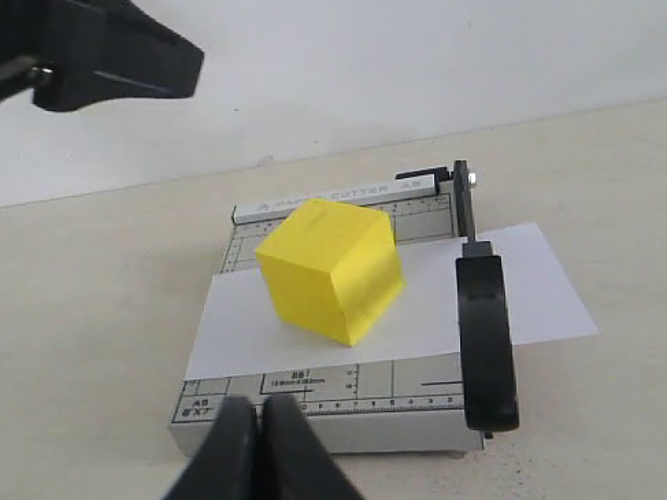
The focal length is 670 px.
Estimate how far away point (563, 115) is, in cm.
59.8
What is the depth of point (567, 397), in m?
0.379
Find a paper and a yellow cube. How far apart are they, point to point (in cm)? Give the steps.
Paper: at (244, 339), depth ≈ 44.5 cm
Yellow cube: at (329, 263), depth ≈ 37.8 cm
Difference across the image ≈ 7.0 cm
Depth difference = 44.5 − 37.8 = 6.7 cm
Straight-line distance = √(difference across the image² + depth difference²) = √(7.0² + 6.7²) = 9.7 cm
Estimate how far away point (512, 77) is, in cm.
58.7
